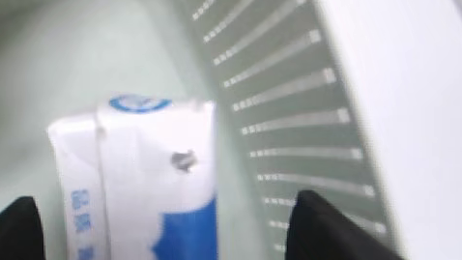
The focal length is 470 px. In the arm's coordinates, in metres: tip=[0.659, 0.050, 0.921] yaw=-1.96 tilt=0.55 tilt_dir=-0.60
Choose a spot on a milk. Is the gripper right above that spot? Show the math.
Milk: at (138, 212)
Where the gripper would land: (169, 234)
Gap right in the image ≈ -0.009 m
Gap up in the image ≈ 0.006 m
Image right, in the arm's axes = (cos(yaw), sin(yaw)) = (cos(-1.96), sin(-1.96)) = (-0.379, -0.925)
Image up, in the arm's axes = (-sin(yaw), cos(yaw)) = (0.925, -0.379)
Move = gap right × image right + gap up × image up = -0.009 × (-0.379, -0.925) + 0.006 × (0.925, -0.379) = (0.009, 0.006) m
Goal = tip + move = (0.659, 0.050) + (0.009, 0.006) = (0.668, 0.056) m
Distance to move = √(0.009² + 0.006²) = 0.011 m
Lined up (within 0.02 m)? 0.011 < 0.02, so yes
